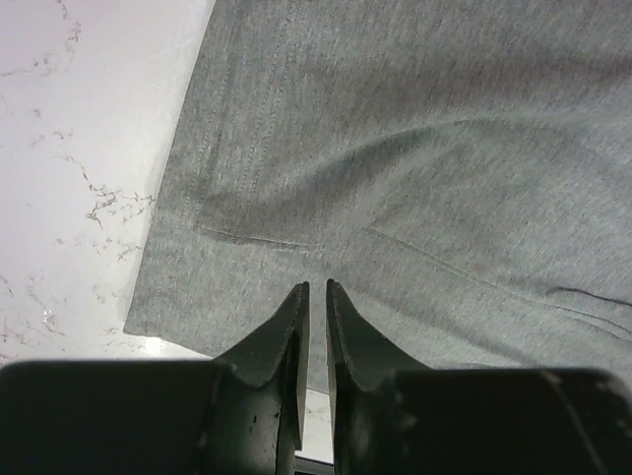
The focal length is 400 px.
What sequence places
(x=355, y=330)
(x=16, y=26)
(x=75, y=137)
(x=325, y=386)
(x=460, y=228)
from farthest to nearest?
(x=325, y=386), (x=460, y=228), (x=75, y=137), (x=16, y=26), (x=355, y=330)

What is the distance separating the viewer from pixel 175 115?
18.9cm

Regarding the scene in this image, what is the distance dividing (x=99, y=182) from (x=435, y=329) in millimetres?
223

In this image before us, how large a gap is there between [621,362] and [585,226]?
0.456 feet

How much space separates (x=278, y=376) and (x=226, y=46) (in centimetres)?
15.1

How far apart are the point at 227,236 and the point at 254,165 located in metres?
0.048

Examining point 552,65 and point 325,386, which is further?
point 325,386

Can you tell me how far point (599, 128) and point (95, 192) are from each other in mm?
257

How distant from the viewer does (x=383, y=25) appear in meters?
0.166

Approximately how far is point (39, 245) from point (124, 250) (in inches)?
1.98

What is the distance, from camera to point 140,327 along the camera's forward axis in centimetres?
27.1

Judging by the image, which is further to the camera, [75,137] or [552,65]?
[75,137]

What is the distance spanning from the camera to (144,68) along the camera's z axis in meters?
0.177

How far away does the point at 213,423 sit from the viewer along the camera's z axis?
4.1 cm

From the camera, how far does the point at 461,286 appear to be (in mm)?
246

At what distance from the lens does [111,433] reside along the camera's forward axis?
3.1cm

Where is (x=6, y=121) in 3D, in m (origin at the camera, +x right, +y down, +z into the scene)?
(-0.149, -0.056, 0.192)

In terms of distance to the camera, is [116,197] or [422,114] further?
[116,197]

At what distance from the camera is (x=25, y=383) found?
0.033m

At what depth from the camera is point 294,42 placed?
17.1 cm

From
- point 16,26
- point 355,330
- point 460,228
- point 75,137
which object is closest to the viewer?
point 355,330

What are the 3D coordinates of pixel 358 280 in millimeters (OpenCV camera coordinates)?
(26, 26, 244)

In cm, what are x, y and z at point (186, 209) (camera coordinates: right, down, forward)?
(-7.0, -1.5, 21.7)
